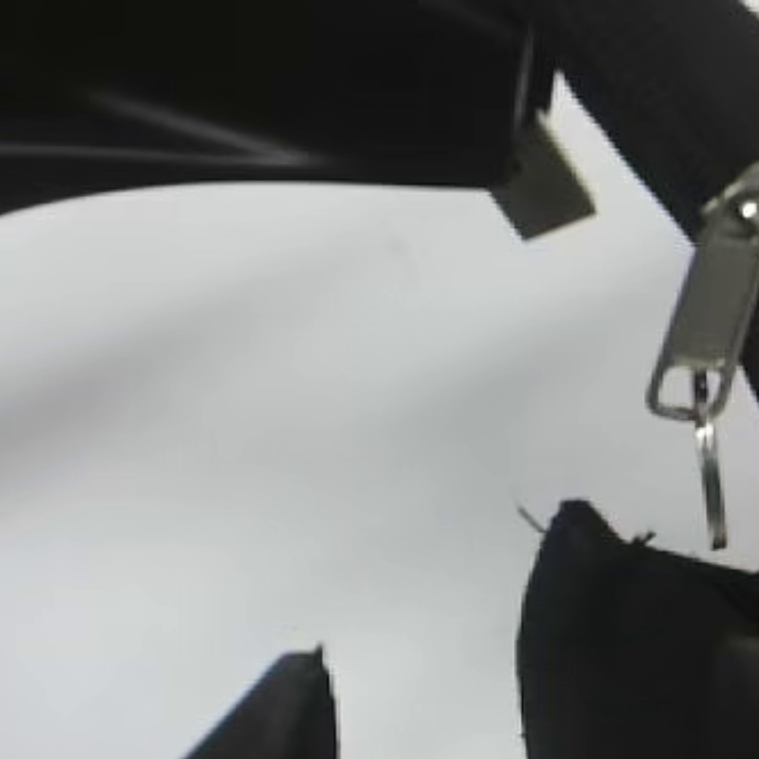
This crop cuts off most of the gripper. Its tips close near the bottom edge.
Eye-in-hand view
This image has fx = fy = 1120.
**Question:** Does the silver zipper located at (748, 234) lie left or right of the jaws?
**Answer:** Right, no doubt.

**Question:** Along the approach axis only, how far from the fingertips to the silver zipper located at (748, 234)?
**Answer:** Around 0.013 m forward.

